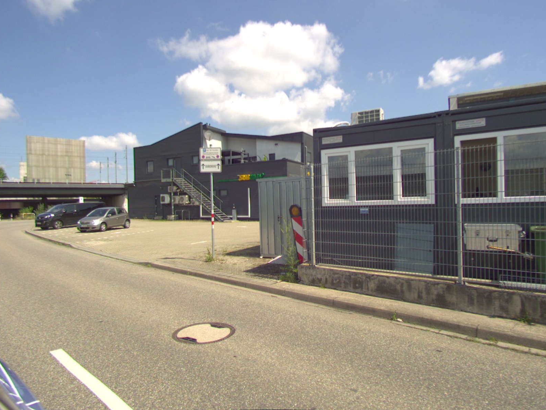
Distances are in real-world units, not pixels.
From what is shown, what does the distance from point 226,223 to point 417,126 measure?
2449 cm

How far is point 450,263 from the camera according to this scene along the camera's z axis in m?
5.36

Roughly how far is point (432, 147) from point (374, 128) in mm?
1020

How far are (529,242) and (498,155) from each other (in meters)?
1.23

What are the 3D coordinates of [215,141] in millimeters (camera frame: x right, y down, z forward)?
(-5558, -5968, 33188)

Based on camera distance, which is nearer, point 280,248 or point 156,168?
point 280,248

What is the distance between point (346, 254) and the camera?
628cm

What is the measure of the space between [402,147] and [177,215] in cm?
2863

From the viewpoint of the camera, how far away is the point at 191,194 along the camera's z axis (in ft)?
98.7

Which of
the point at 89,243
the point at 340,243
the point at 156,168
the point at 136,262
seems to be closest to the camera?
the point at 340,243

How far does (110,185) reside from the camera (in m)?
73.5

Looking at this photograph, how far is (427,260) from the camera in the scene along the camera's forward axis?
5219 mm

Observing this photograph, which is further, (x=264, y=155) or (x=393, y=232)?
(x=264, y=155)

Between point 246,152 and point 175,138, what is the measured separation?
6.87 meters

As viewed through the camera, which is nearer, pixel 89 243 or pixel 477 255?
pixel 477 255

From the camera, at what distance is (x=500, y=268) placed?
15.4 ft

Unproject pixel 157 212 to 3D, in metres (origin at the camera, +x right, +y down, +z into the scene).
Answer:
(-11.55, 0.70, 34.02)

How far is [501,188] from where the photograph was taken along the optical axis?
14.6ft

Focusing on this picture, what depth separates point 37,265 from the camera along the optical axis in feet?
34.2

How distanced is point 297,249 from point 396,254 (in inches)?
145

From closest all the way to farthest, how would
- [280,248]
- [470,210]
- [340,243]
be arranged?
[470,210] < [340,243] < [280,248]

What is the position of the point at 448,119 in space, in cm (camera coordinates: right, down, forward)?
(283, -134, 547)

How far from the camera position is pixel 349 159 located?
6.30 meters
